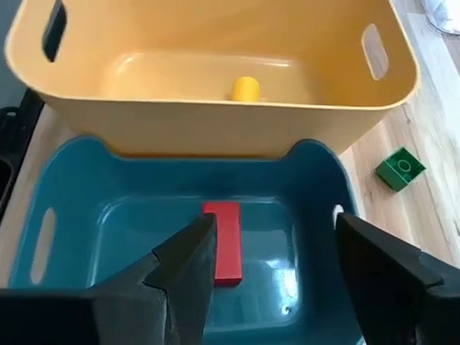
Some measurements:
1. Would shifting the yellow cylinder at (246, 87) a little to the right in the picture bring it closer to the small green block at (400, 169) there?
yes
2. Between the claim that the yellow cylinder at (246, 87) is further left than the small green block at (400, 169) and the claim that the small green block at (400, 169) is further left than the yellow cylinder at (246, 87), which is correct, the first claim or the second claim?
the first claim
